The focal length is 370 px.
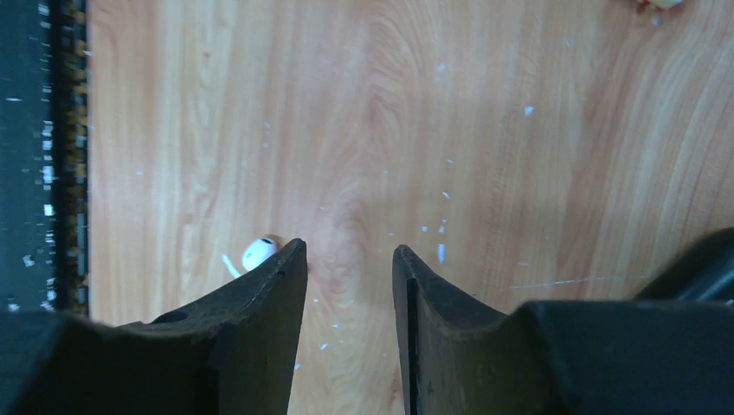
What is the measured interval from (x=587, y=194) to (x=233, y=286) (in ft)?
0.447

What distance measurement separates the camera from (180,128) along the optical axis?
199mm

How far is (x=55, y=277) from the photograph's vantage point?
0.247 metres

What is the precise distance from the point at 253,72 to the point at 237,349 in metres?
0.151

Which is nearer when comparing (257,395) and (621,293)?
(257,395)

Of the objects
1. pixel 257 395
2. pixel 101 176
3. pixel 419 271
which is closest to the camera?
pixel 257 395

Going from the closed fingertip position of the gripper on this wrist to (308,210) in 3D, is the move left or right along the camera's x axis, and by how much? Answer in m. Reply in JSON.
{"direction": "left", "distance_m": 0.021}

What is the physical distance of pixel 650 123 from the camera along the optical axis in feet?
0.455

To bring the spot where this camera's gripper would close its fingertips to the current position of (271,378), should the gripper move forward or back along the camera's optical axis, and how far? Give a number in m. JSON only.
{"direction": "back", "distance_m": 0.059}

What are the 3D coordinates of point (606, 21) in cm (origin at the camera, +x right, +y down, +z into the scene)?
(9.2, -7.0, 13.9)

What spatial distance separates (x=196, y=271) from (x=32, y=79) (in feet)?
0.522

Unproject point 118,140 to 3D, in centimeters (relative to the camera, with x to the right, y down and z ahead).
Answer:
(-14.1, -3.8, 21.3)

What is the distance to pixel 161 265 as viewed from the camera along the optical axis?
21.5 centimetres

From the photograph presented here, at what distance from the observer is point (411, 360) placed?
0.283 ft

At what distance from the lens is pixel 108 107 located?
211 mm

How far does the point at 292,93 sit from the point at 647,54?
0.145 meters

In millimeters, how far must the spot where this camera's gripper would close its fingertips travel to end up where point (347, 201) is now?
34

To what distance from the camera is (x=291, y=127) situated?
181mm

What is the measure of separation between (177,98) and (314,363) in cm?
15.9

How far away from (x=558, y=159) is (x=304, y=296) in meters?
0.114

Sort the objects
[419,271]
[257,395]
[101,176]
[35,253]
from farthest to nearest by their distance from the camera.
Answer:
[35,253], [101,176], [419,271], [257,395]

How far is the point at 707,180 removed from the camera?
0.446 ft

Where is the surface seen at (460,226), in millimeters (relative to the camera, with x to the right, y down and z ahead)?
(43, 9, 164)

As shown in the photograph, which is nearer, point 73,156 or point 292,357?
point 292,357

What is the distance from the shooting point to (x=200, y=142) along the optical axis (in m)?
0.197

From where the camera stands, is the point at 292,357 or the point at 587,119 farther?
the point at 587,119

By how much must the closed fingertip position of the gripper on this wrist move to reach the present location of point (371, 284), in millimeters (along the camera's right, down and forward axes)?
(10, 20, 30)
